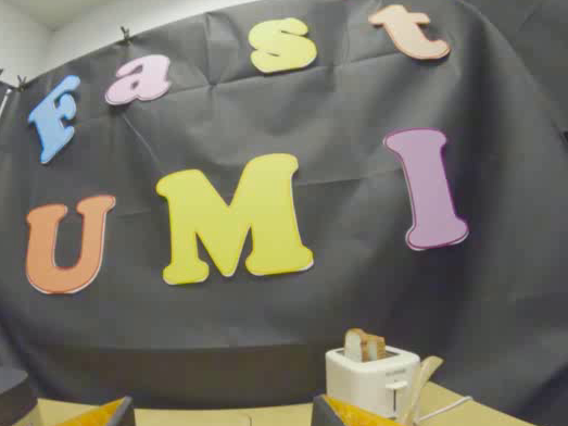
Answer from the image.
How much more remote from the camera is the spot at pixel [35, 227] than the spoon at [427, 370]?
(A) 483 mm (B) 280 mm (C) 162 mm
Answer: (A)
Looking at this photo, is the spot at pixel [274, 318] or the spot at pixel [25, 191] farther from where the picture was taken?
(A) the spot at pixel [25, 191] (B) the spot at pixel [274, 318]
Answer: (A)
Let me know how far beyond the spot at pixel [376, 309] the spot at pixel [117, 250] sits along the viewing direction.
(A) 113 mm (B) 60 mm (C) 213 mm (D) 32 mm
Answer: (A)
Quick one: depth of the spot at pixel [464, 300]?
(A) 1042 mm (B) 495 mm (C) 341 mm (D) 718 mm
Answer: (D)
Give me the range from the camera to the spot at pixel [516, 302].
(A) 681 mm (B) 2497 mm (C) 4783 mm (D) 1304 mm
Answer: (A)
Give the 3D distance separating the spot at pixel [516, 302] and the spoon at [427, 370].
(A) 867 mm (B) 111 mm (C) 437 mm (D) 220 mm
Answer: (C)
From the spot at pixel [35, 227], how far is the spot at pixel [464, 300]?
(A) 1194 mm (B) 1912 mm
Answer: (A)
